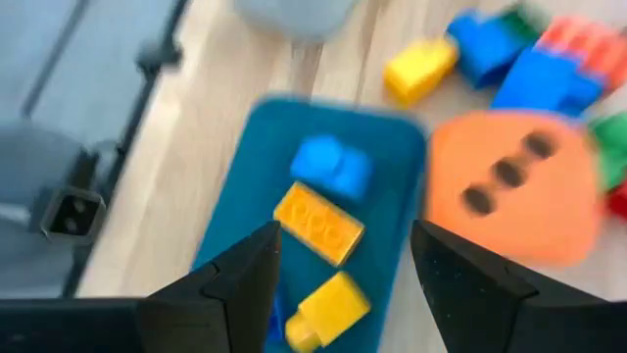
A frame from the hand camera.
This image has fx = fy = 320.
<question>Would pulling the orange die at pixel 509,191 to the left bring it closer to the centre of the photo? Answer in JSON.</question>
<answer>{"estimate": "yes"}</answer>
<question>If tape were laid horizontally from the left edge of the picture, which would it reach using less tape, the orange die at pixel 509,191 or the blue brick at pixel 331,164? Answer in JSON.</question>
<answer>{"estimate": "the blue brick"}</answer>
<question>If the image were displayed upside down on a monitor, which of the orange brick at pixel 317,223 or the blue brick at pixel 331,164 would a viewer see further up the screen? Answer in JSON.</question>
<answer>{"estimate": "the orange brick"}</answer>
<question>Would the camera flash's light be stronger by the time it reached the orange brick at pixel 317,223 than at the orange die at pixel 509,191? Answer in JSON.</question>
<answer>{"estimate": "no"}</answer>
